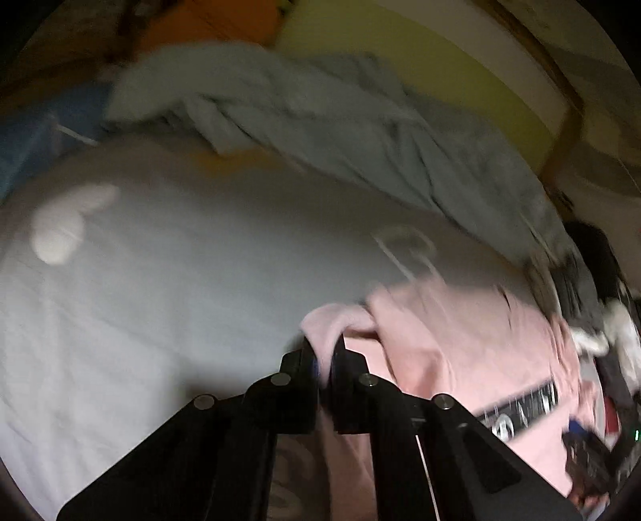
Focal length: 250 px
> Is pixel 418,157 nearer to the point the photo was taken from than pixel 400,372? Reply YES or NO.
NO
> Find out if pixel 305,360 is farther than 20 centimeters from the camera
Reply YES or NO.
NO
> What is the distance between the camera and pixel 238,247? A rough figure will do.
20 centimeters
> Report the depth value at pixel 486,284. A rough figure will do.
32 centimeters
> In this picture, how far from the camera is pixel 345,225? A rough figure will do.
30 centimeters
